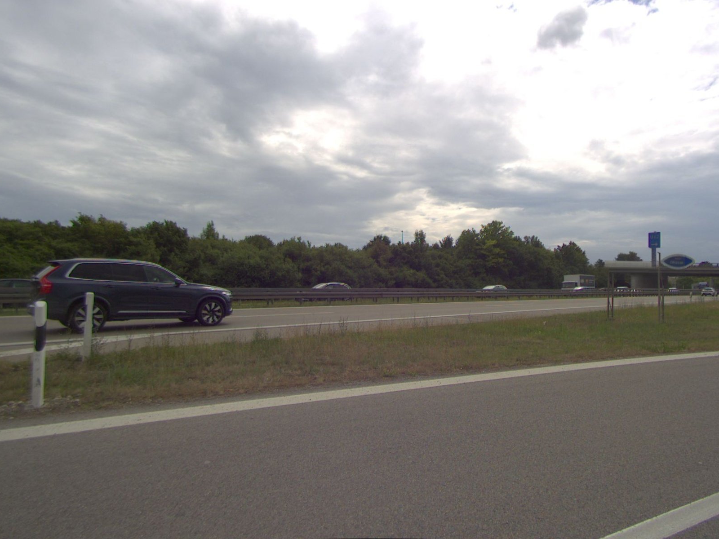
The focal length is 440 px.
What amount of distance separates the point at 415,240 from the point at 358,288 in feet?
117

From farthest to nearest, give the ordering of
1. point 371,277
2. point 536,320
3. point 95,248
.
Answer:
point 371,277 > point 95,248 > point 536,320

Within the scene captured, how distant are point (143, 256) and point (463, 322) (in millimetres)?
30608

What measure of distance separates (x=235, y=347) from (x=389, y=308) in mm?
12102

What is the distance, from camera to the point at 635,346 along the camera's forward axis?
28.8 ft

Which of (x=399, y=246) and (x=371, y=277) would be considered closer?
(x=371, y=277)

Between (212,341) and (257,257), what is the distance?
35.4 m

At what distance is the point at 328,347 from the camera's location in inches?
344

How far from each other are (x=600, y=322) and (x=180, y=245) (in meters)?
36.0

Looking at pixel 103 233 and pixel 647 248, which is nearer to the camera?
pixel 647 248

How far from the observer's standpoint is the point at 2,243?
32.2 metres

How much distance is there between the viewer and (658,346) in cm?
884

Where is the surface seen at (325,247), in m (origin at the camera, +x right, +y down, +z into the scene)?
(-4.39, -2.71, 58.22)

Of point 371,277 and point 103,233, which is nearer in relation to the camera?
point 103,233

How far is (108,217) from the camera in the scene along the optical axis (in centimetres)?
4081

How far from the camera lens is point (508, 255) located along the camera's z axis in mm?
76018

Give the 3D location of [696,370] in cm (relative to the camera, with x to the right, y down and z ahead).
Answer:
(527, 152, 668)

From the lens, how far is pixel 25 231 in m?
34.5

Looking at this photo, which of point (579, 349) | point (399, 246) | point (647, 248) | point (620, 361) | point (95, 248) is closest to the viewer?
point (620, 361)

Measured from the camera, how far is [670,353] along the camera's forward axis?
26.8ft

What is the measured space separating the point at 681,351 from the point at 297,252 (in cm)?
4761

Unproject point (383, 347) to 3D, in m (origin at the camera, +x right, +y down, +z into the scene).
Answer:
(0.48, 1.51, 8.85)

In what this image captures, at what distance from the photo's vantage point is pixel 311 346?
28.4 feet
